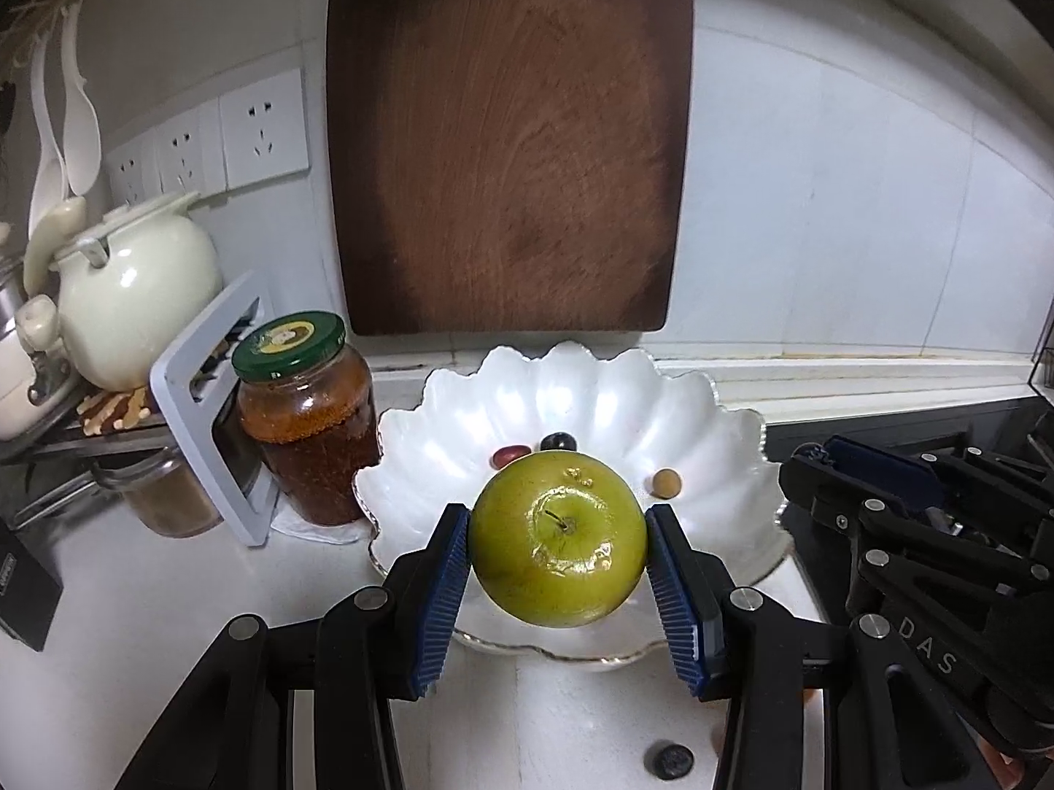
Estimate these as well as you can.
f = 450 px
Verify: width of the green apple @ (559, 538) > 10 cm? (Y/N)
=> N
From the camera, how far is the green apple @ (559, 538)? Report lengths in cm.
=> 9.9 cm
